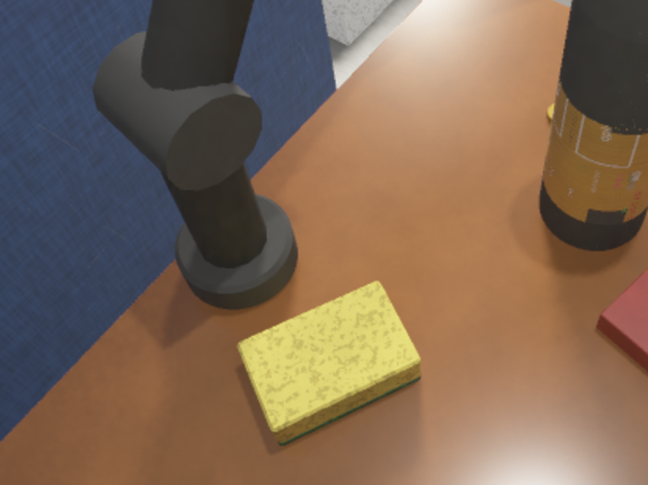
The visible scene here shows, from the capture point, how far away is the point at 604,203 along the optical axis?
1.893 ft

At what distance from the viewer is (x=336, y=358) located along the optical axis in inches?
22.90

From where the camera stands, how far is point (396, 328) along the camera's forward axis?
0.587m

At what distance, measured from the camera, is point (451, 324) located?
24.42 inches

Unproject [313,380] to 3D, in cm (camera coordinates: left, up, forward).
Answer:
(0.6, -9.4, 57.6)

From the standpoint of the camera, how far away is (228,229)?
1.926 feet

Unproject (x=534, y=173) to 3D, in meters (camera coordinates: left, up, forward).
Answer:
(-0.179, 0.058, 0.681)

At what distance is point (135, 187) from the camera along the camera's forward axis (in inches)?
37.79

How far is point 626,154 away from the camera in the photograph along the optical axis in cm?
52.5

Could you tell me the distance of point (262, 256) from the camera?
24.86 inches
